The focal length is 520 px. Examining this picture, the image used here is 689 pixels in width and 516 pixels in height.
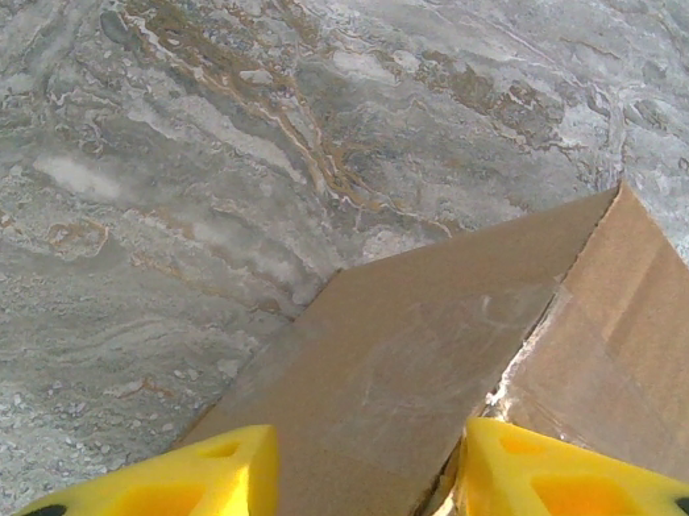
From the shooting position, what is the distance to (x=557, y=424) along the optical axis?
0.099 meters

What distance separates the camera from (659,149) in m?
0.400

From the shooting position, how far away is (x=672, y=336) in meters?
0.118

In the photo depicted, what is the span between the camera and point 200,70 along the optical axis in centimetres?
24.7

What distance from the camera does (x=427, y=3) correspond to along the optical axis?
31.4cm

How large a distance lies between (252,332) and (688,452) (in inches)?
6.93

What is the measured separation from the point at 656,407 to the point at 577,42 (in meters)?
0.339

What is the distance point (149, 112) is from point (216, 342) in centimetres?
10.8

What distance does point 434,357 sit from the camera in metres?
0.117

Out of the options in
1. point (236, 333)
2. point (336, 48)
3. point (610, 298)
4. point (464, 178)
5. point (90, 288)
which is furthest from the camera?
point (464, 178)

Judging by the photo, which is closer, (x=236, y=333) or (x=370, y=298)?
(x=370, y=298)

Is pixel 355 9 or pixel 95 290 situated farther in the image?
pixel 355 9

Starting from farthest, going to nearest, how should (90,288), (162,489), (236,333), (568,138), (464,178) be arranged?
(568,138)
(464,178)
(236,333)
(90,288)
(162,489)

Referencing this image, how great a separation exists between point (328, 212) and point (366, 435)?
168mm

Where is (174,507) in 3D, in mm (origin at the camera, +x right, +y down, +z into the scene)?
(-23, 34, 71)

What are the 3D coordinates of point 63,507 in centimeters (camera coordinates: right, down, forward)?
(-3.5, 3.1, 6.4)

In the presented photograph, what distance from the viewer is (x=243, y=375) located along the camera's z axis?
23.2 centimetres

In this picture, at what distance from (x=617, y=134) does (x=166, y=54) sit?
31.8 centimetres

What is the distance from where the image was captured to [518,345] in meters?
0.099

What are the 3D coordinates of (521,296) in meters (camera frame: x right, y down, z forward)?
(0.038, 0.008, 0.111)

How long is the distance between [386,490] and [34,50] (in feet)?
0.742

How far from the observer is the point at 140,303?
8.78 inches

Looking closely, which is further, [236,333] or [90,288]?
[236,333]
